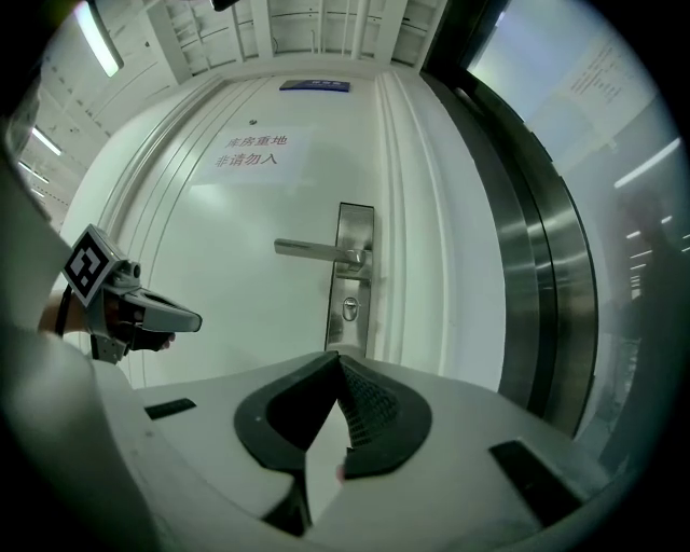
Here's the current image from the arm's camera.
Of the round lock cylinder seen at (352, 309) and the handle seen at (314, 251), which sits deeper in the scene?
(a) the round lock cylinder (b) the handle
a
Say how far the round lock cylinder seen at (352, 309) is from the handle seen at (314, 251).
(a) 8 inches (b) 14 inches (c) 4 inches (d) 2 inches
c
Tell me the distance from the camera to the spot at pixel (207, 354).
(a) 9 inches (b) 2 inches (c) 1 inch (d) 4 inches
a
Compute the depth of the spot at pixel (465, 360) in camera coordinates.
(a) 5 inches (b) 9 inches
b
What is the distance between the spot at pixel (456, 303) and the spot at pixel (309, 335), measured point to point?
(a) 39 inches (b) 20 inches (c) 10 inches (d) 79 inches
c
